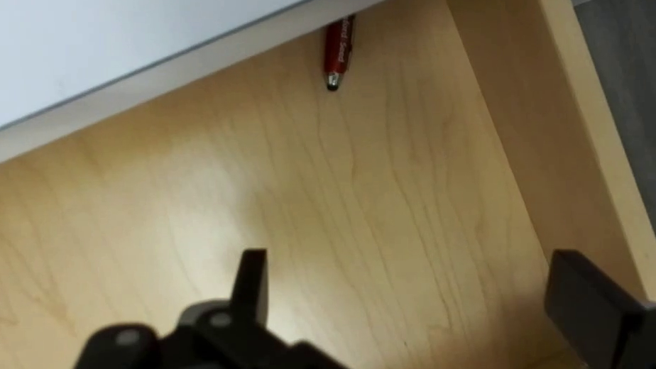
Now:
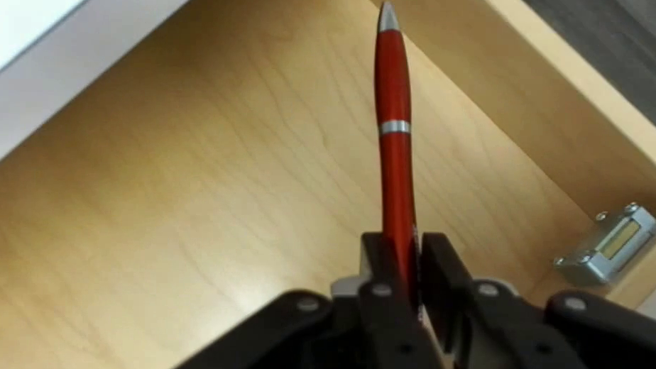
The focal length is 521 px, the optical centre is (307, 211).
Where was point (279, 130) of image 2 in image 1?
[310, 144]
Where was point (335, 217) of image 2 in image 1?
[334, 253]
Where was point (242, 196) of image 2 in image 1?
[248, 200]
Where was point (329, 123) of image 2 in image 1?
[364, 155]
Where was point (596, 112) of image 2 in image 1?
[637, 284]
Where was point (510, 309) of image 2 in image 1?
on the gripper
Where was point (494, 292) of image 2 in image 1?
on the gripper
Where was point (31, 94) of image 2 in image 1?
[53, 124]
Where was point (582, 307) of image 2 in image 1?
on the gripper
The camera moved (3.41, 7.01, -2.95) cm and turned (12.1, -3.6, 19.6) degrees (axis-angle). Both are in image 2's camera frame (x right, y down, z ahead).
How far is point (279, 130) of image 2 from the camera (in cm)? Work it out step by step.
Match in image 1: (310, 144)
Lens distortion: small
Corrected for the turn = (310, 144) rotated by (-12.1, 3.6, -19.6) degrees = (338, 250)
Disparity in y = 250 - 130 = 120 px
Pixels from centre = 250 - 211 = 39 px
Depth = (focal length * move down - pixels from centre * move ahead) / disparity = (521 * 7.01 - 39 * (-2.95)) / 120 = (3652.21 - (-115.05)) / 120 = 3767.26 / 120 = 31.4 cm
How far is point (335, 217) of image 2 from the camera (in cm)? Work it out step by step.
Match in image 1: (334, 253)
Lens distortion: small
Corrected for the turn = (334, 253) rotated by (-12.1, 3.6, -19.6) degrees = (400, 348)
Disparity in y = 348 - 217 = 131 px
Pixels from centre = 348 - 211 = 137 px
Depth = (focal length * move down - pixels from centre * move ahead) / disparity = (521 * 7.01 - 137 * (-2.95)) / 131 = (3652.21 - (-404.15)) / 131 = 4056.36 / 131 = 31.0 cm
